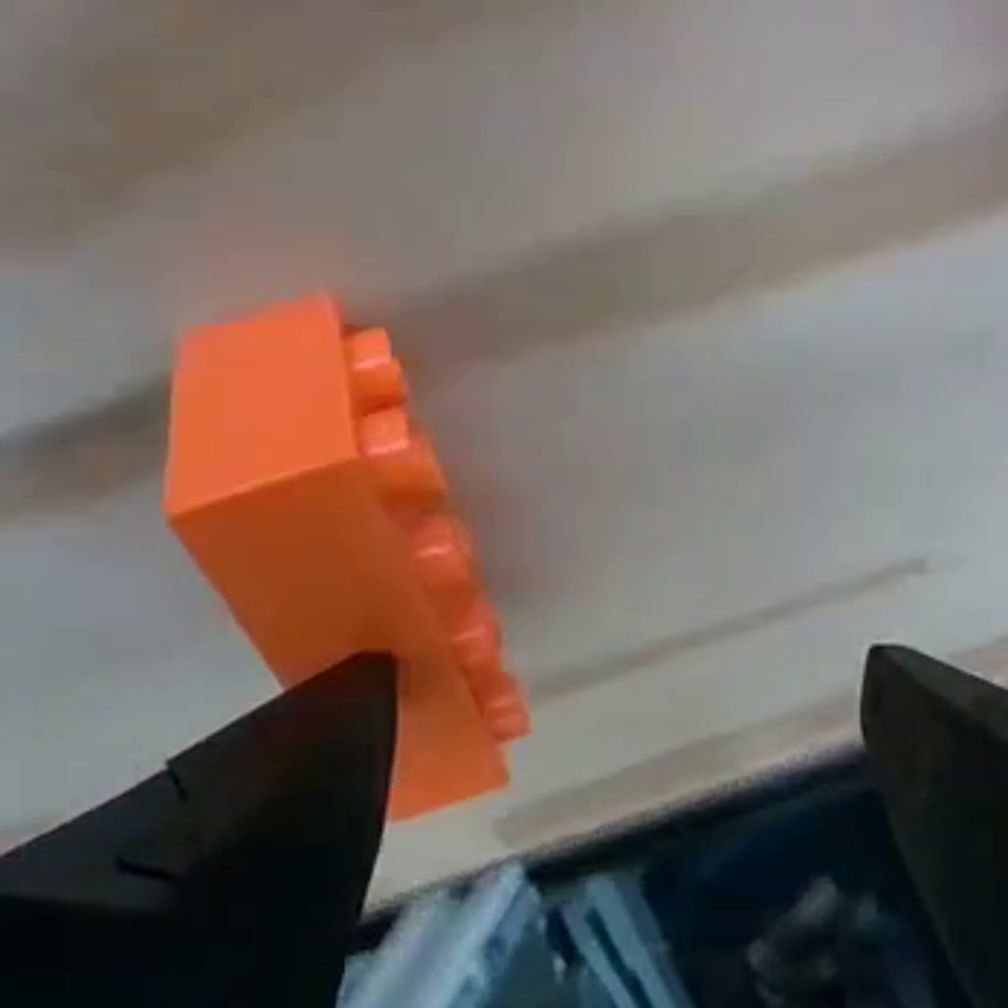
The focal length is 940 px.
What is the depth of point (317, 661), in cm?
10.3
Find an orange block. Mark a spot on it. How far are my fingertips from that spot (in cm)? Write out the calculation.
Where the fingertips would meet: pixel (625, 694), depth ≈ 11.0 cm
Orange block: pixel (337, 537), depth ≈ 9.2 cm
Forward = object depth - fingertip depth = 9.2 - 11.0 = -1.8 cm
Right of the fingertips ≈ -3.0 cm
Down from the fingertips ≈ -1.8 cm
Distance = √(forward² + right² + down²) = √((-1.8)² + (-3.0)² + (-1.8)²) = 3.9 cm
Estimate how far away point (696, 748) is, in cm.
19.9
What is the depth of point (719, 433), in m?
0.138
